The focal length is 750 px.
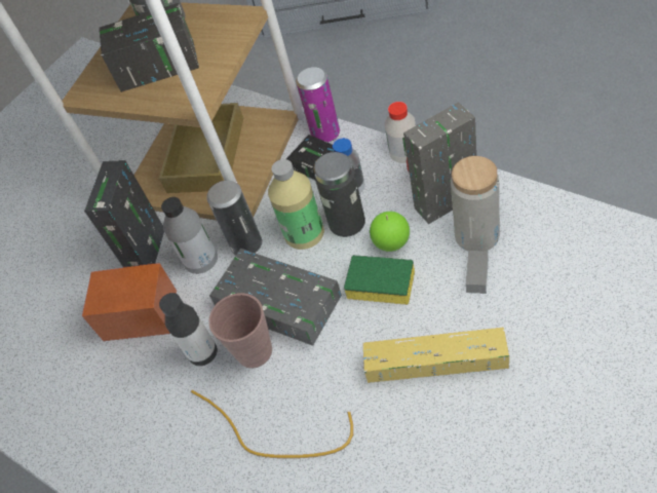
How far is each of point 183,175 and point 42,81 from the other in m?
0.272

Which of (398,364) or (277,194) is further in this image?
(277,194)

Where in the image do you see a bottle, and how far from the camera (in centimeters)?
[295, 206], 111.4 centimeters

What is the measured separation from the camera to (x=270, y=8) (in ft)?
3.890

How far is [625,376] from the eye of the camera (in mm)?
977

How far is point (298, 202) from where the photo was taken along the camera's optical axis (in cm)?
111.0

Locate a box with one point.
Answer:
(144, 48)

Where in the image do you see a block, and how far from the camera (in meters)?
(476,271), 1.086 meters

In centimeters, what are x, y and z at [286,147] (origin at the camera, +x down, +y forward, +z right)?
(-17.6, 133.9, -7.4)

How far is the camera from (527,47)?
2.288m

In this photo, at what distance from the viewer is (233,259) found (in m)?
1.156

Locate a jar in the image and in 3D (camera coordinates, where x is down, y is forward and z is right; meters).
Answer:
[339, 194], at (-0.076, 1.106, 0.016)

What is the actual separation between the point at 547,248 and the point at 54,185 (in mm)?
881

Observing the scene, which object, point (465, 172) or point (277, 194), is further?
point (277, 194)

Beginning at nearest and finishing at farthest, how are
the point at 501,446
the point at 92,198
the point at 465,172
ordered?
the point at 501,446 < the point at 465,172 < the point at 92,198

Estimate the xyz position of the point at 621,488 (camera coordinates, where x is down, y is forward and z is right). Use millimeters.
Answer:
(288, 896, 349)

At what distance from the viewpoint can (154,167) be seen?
4.427ft

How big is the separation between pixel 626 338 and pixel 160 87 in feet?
2.457

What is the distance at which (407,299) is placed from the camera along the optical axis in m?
1.087

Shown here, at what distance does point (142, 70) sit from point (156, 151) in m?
0.282

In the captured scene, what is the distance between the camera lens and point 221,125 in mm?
1379
